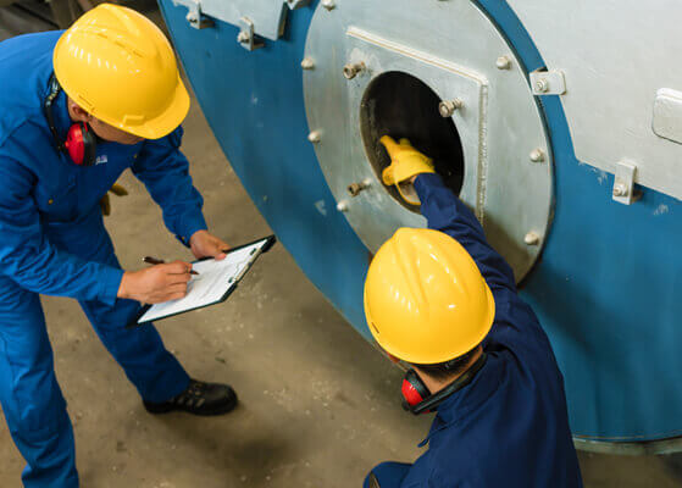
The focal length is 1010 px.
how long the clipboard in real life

Approx. 0.38 metres.

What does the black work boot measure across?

Approx. 0.09 metres.

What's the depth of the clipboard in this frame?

Approx. 2.22 metres.

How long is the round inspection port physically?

Approx. 0.30 metres.

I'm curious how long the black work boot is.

Approx. 0.24 metres.

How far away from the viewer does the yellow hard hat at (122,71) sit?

Approx. 1.94 metres.

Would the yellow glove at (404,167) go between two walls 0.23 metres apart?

Yes.

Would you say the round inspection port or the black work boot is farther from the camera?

The black work boot.

